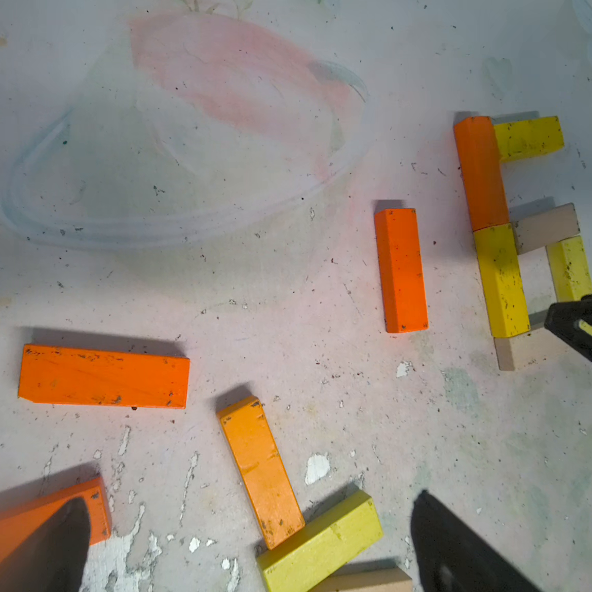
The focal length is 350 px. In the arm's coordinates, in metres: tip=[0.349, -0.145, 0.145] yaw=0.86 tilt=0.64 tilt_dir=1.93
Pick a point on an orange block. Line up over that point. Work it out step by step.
Orange block: pixel (63, 375)
Where the gripper would land: (183, 411)
Gap right in the picture ≈ -0.065 m
Gap up in the picture ≈ 0.022 m
Picture right, in the arm's axes = (cos(yaw), sin(yaw)) = (cos(0.86), sin(0.86)) = (0.652, 0.758)
Picture up, in the arm's axes = (-sin(yaw), cos(yaw)) = (-0.758, 0.652)
Move = gap right × picture right + gap up × picture up = -0.065 × (0.652, 0.758) + 0.022 × (-0.758, 0.652) = (-0.059, -0.035) m
New position = tip + move = (0.349, -0.145) + (-0.059, -0.035) = (0.290, -0.180) m
Distance to move = √((-0.059)² + (-0.035)²) = 0.069 m
Already lined up (within 0.02 m)? 0.069 ≥ 0.02, so no
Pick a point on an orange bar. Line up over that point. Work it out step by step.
Orange bar: pixel (399, 246)
Where the gripper would land: (183, 411)
Gap right in the picture ≈ 0.159 m
Gap up in the picture ≈ 0.104 m
Picture right, in the arm's axes = (cos(yaw), sin(yaw)) = (cos(0.86), sin(0.86)) = (0.652, 0.758)
Picture up, in the arm's axes = (-sin(yaw), cos(yaw)) = (-0.758, 0.652)
Move = gap right × picture right + gap up × picture up = 0.159 × (0.652, 0.758) + 0.104 × (-0.758, 0.652) = (0.025, 0.188) m
New position = tip + move = (0.349, -0.145) + (0.025, 0.188) = (0.374, 0.043) m
Distance to move = √(0.025² + 0.188²) = 0.190 m
Already lined up (within 0.02 m)? 0.190 ≥ 0.02, so no
